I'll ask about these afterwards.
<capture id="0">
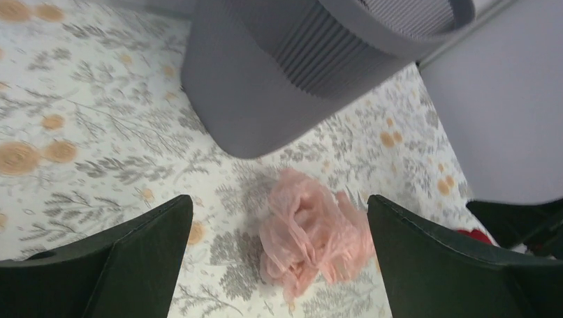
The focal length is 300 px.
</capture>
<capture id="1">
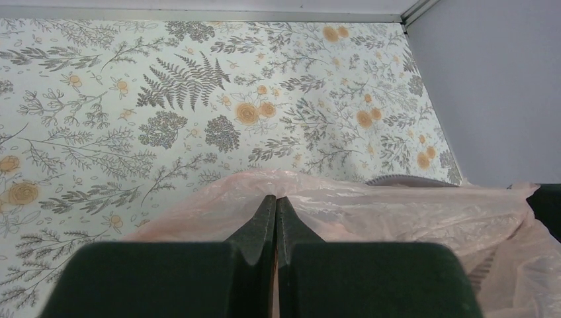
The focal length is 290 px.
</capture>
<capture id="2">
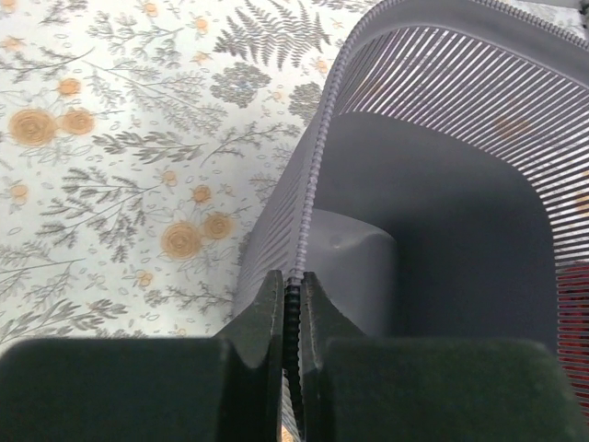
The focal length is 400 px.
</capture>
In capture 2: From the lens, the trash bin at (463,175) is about 31.6 centimeters away.
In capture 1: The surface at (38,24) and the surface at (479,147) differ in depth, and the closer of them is the surface at (38,24).
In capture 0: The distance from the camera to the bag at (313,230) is 36.3 centimeters.
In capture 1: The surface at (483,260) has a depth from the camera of 23.8 centimeters.
